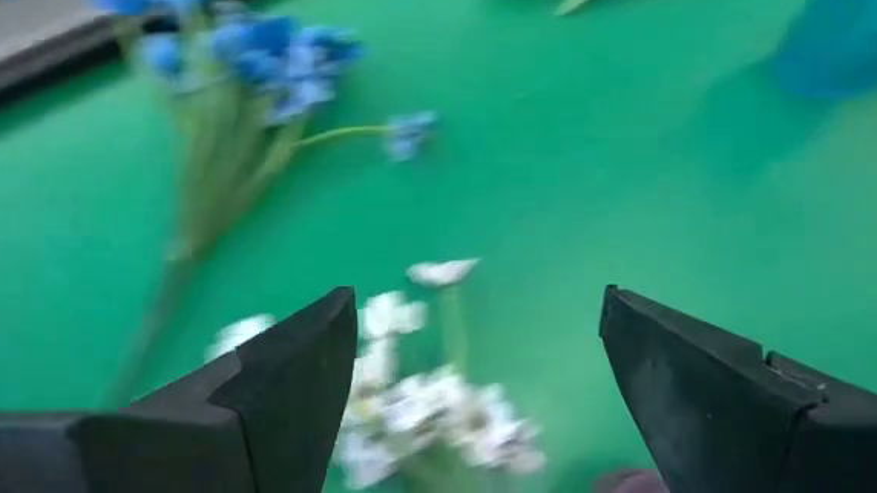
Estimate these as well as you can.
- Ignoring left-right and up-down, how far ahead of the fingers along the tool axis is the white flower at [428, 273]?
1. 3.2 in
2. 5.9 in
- 2.
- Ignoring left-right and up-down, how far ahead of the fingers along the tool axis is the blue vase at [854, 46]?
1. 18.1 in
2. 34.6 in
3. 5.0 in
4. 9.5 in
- 4.
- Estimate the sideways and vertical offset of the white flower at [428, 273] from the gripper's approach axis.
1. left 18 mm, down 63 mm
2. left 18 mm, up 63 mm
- 1.
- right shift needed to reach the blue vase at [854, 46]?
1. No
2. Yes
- 2.
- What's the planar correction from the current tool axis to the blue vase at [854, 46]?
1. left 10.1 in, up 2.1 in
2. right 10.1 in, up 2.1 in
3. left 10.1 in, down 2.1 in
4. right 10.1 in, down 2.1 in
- 2.
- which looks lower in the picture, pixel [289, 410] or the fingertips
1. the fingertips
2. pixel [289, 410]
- 2.
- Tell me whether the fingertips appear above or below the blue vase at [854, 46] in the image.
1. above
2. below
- 2.
